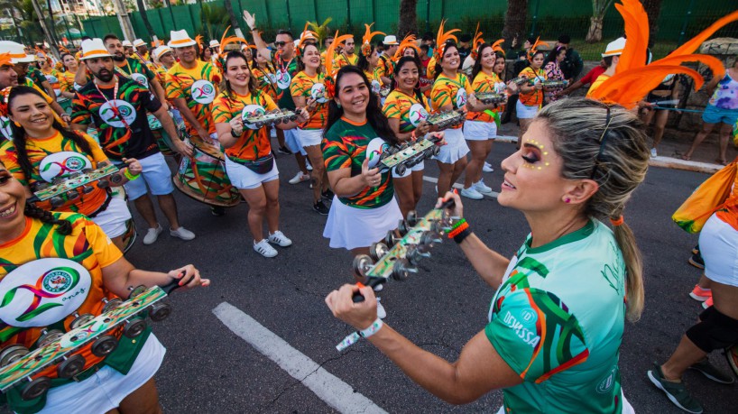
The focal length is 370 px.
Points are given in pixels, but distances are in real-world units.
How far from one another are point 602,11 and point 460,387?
46.9ft

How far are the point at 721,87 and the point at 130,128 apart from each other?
9.34 m

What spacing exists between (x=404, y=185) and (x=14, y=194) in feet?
10.9

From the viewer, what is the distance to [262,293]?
4.01 meters

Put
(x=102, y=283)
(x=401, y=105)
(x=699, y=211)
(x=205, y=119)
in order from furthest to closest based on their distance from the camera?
(x=205, y=119), (x=401, y=105), (x=699, y=211), (x=102, y=283)

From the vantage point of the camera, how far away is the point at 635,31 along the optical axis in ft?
5.54

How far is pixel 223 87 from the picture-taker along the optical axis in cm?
423

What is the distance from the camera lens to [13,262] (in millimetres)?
1772

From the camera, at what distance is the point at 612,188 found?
133cm

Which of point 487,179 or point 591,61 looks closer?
point 487,179

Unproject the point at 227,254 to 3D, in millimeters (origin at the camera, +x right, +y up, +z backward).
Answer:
(-1860, -630, -4820)

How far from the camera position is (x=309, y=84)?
19.4 ft

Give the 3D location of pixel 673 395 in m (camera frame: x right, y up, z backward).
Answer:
(2.17, -1.34, -2.60)

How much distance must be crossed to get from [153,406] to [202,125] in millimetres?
4230

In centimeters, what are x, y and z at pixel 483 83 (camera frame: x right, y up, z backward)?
(173, 187, -554)

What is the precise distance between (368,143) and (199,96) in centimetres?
346

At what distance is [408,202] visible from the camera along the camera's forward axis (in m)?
4.55

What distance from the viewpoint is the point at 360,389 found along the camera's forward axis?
281 centimetres

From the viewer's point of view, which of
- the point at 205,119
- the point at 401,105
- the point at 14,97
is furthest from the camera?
the point at 205,119

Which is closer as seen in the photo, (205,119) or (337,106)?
(337,106)

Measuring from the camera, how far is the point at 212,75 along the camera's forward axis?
5.94 m

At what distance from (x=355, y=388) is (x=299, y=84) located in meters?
4.69

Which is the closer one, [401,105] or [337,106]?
[337,106]
